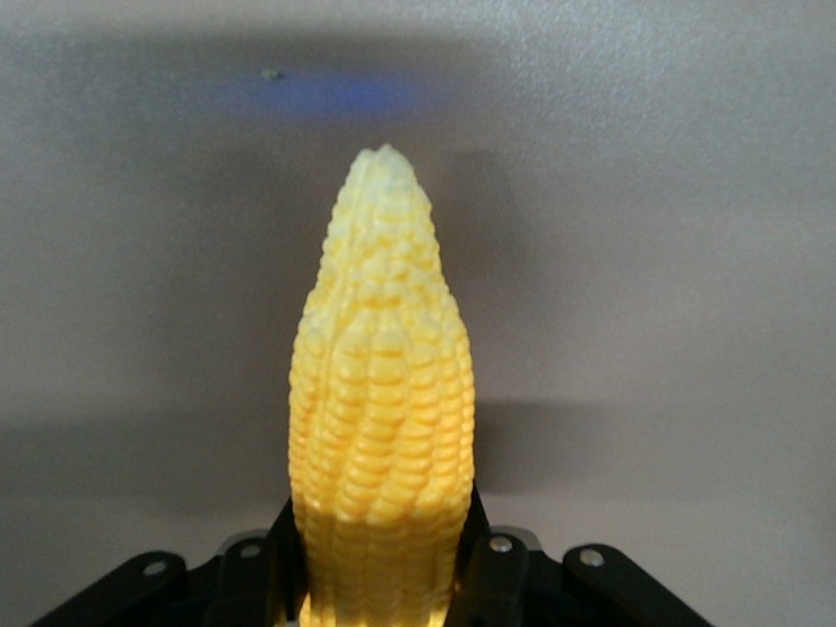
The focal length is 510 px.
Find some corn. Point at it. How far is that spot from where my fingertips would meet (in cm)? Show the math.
Where the fingertips would meet: at (388, 499), depth ≈ 16.4 cm
Corn: at (382, 371), depth ≈ 9.4 cm
Forward = object depth − fingertip depth = 9.4 − 16.4 = -7.0 cm
Right of the fingertips ≈ 0.4 cm
Down from the fingertips ≈ -4.9 cm
Distance = √(forward² + right² + down²) = √((-7.0)² + 0.4² + (-4.9)²) = 8.6 cm
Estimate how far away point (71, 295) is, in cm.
13.7
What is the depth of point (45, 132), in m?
0.12
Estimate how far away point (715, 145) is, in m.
0.12
